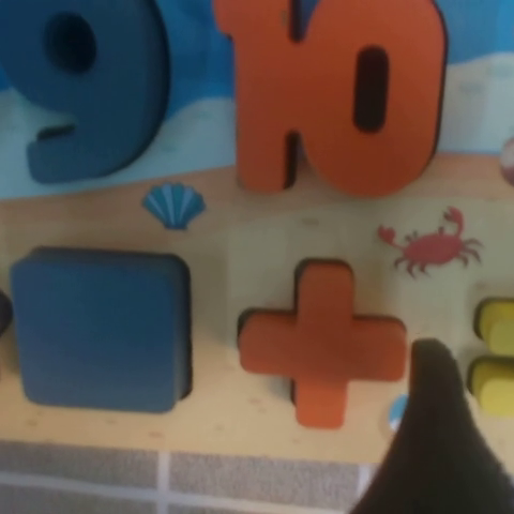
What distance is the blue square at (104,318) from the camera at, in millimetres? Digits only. 134
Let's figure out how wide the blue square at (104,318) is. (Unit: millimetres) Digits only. 35
